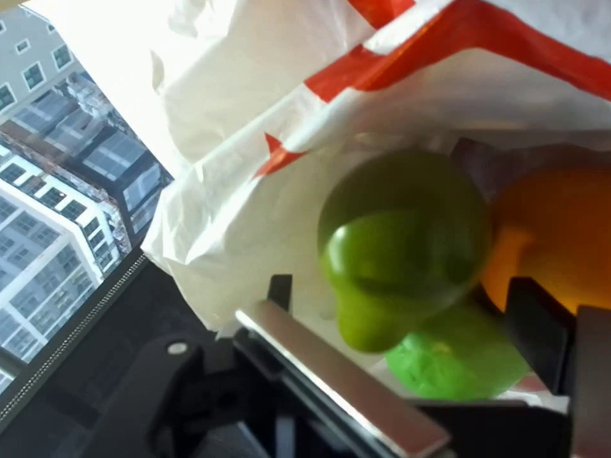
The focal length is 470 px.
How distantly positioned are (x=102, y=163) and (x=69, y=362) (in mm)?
3533

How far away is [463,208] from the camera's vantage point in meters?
0.155

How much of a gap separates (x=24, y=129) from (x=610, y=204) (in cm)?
473.0

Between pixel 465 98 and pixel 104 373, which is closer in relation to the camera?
pixel 465 98

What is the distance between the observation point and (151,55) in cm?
19.9

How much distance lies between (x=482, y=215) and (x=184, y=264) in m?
0.122

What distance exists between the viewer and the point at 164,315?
3.158ft

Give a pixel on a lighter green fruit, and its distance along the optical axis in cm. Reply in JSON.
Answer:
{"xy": [452, 362], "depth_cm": 20.6}

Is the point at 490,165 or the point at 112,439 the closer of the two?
the point at 112,439

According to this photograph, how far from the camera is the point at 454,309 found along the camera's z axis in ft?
0.659

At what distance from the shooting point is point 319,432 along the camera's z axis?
97 mm

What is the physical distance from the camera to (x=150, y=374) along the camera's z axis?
0.316 feet

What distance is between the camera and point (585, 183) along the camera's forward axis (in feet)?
0.505

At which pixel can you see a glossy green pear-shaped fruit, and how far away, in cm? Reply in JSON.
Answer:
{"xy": [395, 254], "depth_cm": 15.1}

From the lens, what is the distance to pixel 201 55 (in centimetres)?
18.2

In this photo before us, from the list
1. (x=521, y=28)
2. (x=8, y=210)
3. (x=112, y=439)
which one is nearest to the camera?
(x=112, y=439)

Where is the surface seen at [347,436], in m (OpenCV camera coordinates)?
(0.007, 0.035, 0.079)

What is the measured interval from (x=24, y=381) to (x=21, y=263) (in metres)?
3.603

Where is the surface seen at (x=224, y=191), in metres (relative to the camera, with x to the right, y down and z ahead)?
(-0.031, -0.014, 0.179)
